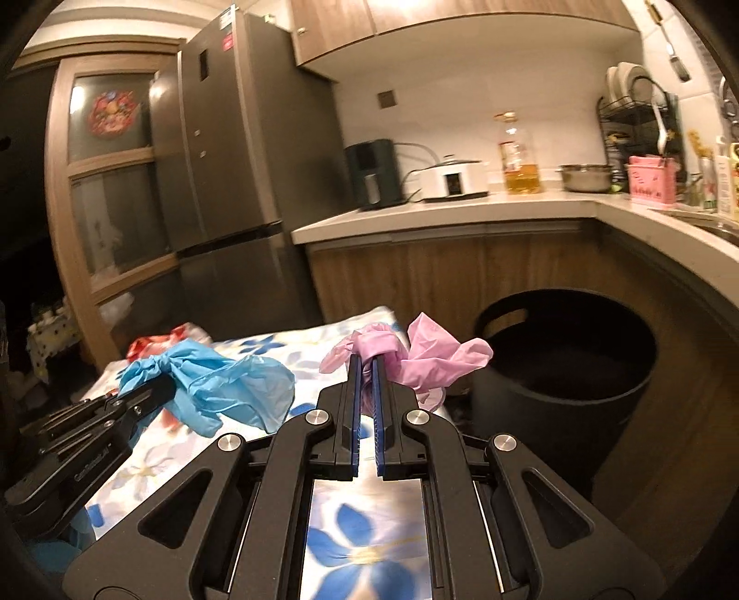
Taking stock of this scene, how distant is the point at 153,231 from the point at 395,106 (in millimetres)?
1397

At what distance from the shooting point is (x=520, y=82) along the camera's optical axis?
2.855 ft

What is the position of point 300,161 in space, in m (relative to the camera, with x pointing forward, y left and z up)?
(0.997, 0.256, 0.517)

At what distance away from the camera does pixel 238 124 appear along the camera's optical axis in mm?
738

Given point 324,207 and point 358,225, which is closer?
point 358,225

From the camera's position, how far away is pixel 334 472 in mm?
69

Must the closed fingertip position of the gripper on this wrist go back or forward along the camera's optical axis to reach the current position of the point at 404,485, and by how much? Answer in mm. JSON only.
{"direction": "forward", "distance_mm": 72}

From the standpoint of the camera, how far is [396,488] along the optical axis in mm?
200

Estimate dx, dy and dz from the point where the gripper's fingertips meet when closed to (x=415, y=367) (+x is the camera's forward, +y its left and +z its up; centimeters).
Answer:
(0.9, -2.4, -0.1)

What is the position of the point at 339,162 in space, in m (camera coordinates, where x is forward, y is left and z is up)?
(1.274, 0.128, 0.644)

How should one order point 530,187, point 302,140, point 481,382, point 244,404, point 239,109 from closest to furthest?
1. point 244,404
2. point 481,382
3. point 239,109
4. point 530,187
5. point 302,140

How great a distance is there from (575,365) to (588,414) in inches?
8.33

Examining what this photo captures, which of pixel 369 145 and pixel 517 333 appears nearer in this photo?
pixel 517 333

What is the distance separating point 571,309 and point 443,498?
0.374 meters

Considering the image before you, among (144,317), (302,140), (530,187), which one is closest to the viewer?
(530,187)

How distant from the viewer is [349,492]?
7.92 inches

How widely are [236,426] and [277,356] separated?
0.179m

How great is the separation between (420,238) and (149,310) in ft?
4.363

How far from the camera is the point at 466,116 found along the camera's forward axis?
3.434ft

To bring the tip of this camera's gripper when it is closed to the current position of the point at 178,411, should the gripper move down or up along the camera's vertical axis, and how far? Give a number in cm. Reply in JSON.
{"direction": "down", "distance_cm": 3.8}

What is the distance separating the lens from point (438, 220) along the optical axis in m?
0.760

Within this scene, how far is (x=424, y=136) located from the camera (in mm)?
1159

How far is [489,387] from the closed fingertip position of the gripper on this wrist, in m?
0.148

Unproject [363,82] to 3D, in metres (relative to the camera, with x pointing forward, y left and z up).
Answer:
(1.145, 0.011, 1.081)

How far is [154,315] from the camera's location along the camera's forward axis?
115.2cm

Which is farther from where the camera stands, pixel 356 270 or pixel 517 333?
pixel 356 270

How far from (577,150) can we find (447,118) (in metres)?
0.641
